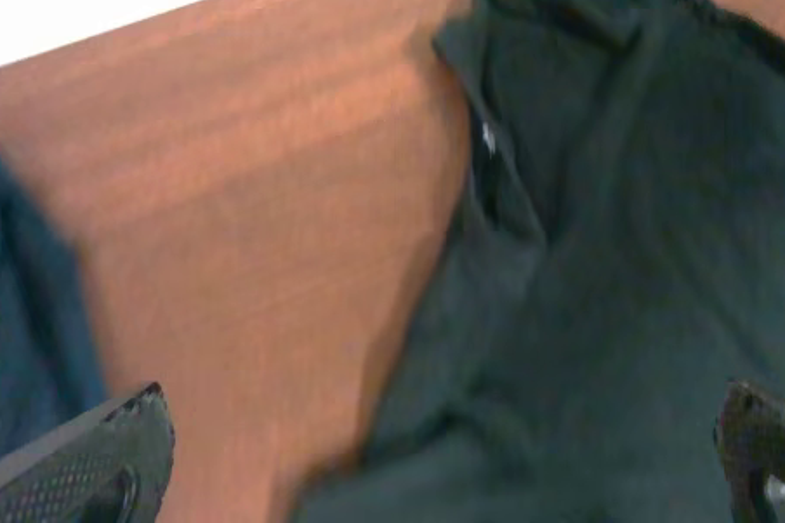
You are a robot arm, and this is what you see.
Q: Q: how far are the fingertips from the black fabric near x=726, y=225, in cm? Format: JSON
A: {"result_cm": 32.9}
